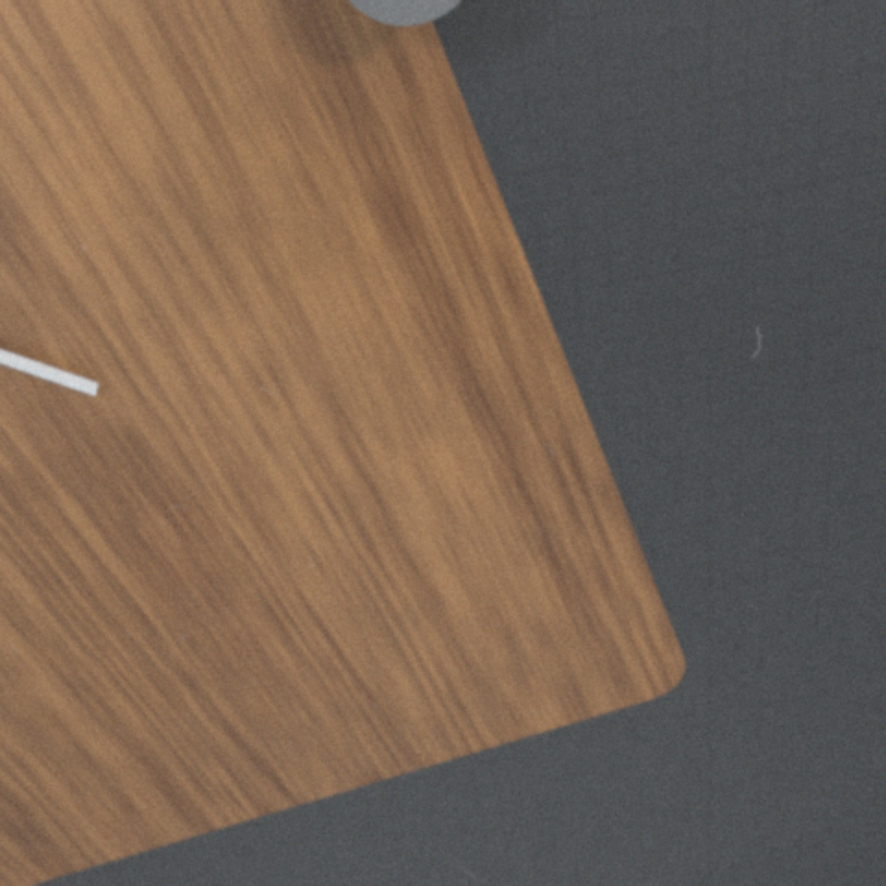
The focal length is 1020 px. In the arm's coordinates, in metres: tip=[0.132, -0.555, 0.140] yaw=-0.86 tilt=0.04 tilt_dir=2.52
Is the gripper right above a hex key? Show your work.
Hex key: pixel (6, 359)
Where the gripper would land: (358, 129)
Offset right in the image ≈ -0.108 m
Offset up in the image ≈ -0.069 m
Image right, in the arm's axes = (cos(yaw), sin(yaw)) = (cos(-0.86), sin(-0.86)) = (0.652, -0.758)
Image up, in the arm's axes = (-sin(yaw), cos(yaw)) = (0.758, 0.652)
Move = offset right × image right + offset up × image up = -0.108 × (0.652, -0.758) + (-0.069) × (0.758, 0.652) = (-0.123, 0.037) m
Target = tip + move = (0.132, -0.555) + (-0.123, 0.037) = (0.009, -0.518) m
Distance to move = √((-0.123)² + 0.037²) = 0.128 m
Lined up (within 0.02 m)? 0.128 ≥ 0.02, so no
